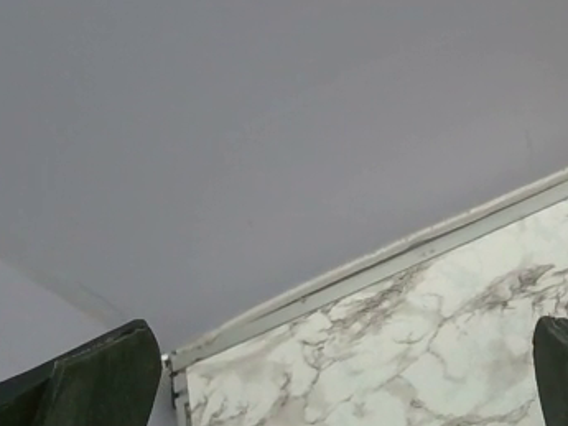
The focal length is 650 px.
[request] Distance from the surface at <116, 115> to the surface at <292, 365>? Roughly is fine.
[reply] 13 inches.
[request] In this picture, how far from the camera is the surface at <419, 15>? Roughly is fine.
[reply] 22 inches.
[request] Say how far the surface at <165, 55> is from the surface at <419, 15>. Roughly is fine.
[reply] 8 inches.
